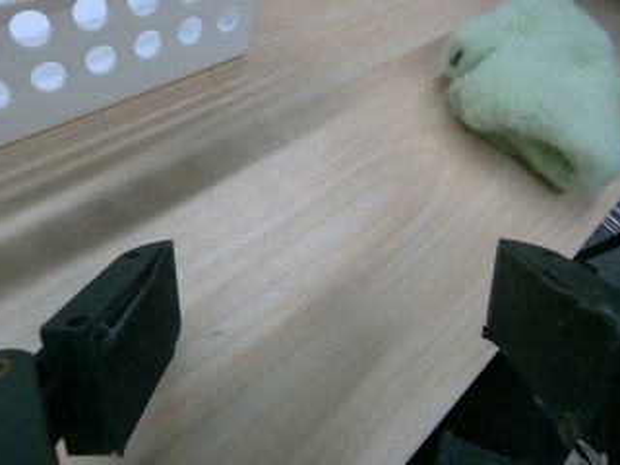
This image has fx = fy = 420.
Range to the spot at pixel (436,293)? 138 millimetres
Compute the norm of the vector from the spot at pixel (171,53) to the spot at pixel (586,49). 161 millimetres
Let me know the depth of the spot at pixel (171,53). 136 millimetres
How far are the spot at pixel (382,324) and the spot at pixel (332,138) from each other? 71 millimetres
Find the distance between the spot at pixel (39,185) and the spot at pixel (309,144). 87 millimetres
